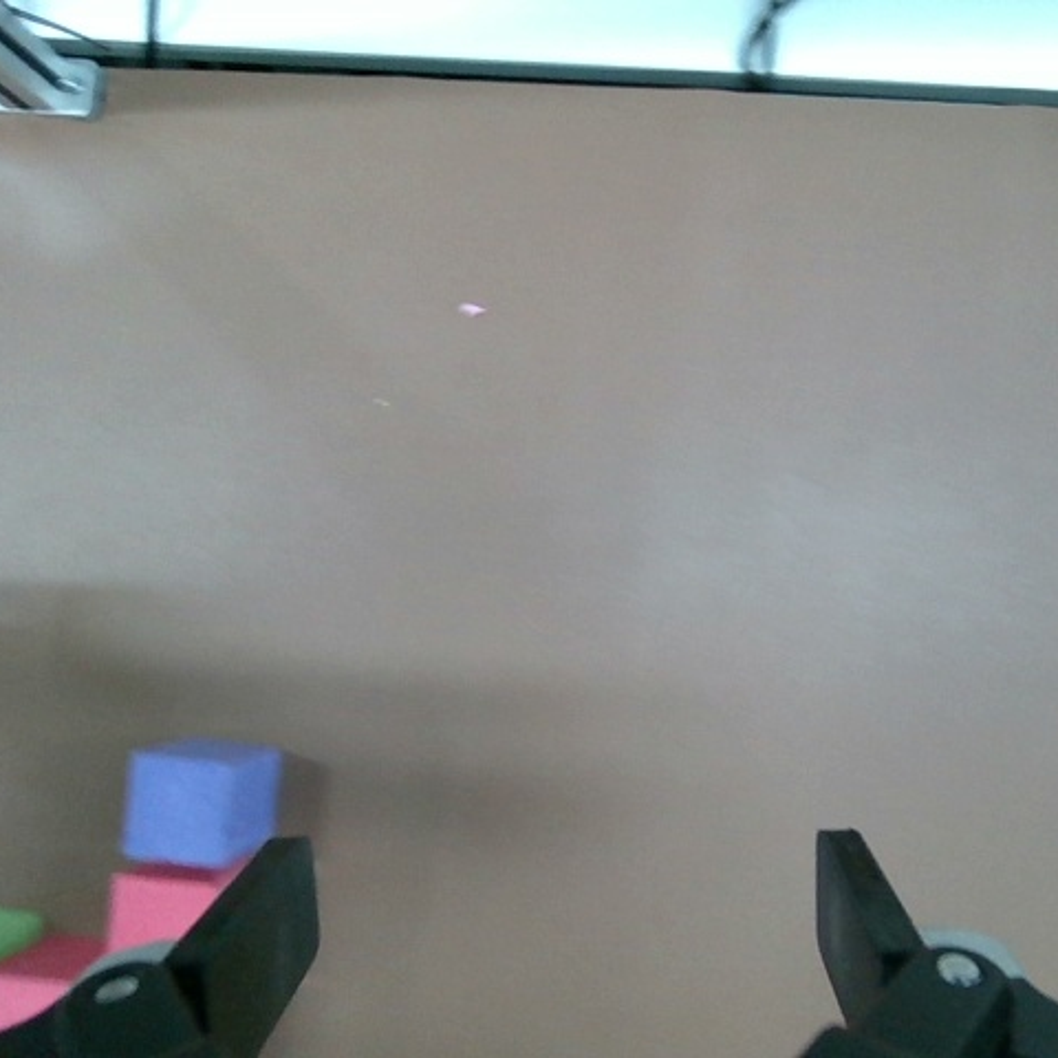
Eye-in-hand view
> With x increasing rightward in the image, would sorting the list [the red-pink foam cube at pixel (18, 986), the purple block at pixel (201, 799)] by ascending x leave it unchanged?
Yes.
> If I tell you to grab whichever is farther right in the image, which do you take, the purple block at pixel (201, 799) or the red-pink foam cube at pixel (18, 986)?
The purple block.
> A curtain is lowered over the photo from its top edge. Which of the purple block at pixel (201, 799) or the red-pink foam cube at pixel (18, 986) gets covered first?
The purple block.
